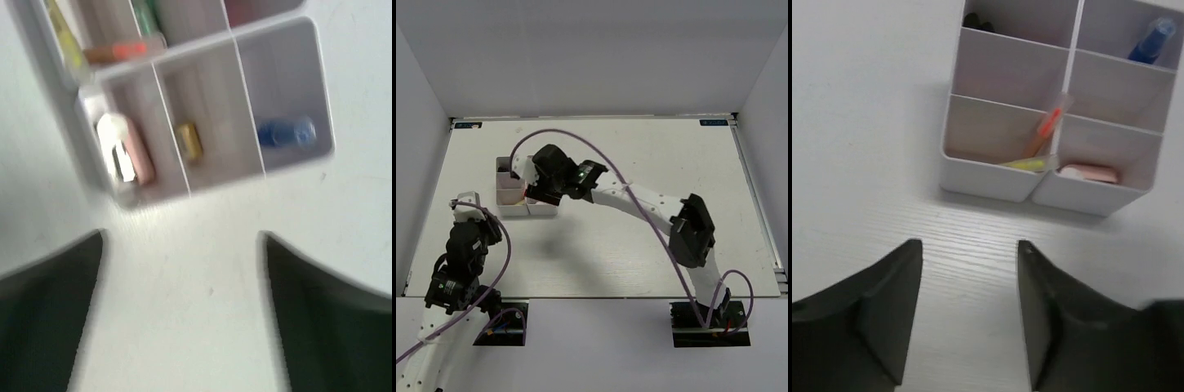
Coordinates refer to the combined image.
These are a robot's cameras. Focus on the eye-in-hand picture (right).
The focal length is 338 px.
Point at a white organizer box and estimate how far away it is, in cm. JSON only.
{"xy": [987, 182], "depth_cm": 31.2}
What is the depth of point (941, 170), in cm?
30.5
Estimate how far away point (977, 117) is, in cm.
29.5
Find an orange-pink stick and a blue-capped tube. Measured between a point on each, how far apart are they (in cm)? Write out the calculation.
Orange-pink stick: at (1050, 129), depth: about 28.1 cm
Blue-capped tube: at (1154, 39), depth: about 28.3 cm
Gap across the image: about 11.8 cm
Depth gap = 28.3 - 28.1 = 0.2 cm
Distance = sqrt(gap across the image^2 + depth gap^2) = sqrt(11.8^2 + 0.2^2) = 11.8 cm
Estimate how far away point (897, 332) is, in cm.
12.2
